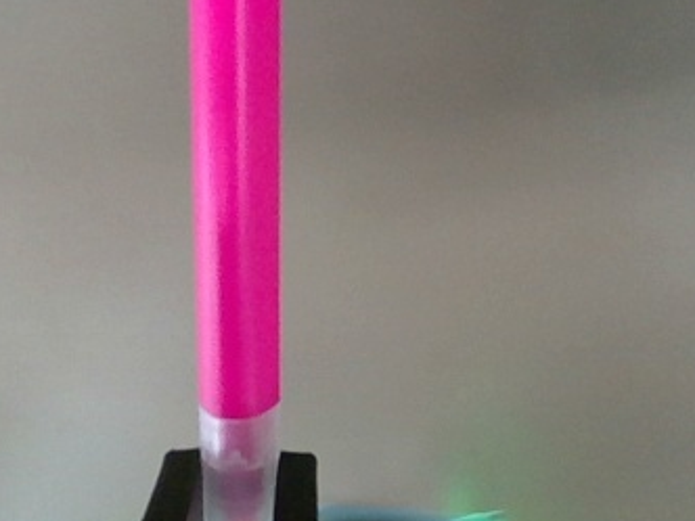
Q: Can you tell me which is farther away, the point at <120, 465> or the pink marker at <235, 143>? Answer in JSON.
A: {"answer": "point at <120, 465>"}
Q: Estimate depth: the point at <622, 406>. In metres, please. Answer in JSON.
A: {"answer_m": 0.477}
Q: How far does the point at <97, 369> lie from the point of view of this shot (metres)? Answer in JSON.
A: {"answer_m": 0.541}
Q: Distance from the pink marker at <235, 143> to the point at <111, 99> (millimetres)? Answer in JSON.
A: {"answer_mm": 266}
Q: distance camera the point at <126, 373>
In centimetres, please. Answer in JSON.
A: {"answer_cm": 53.9}
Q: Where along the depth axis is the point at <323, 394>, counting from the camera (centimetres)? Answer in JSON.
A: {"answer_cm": 51.7}
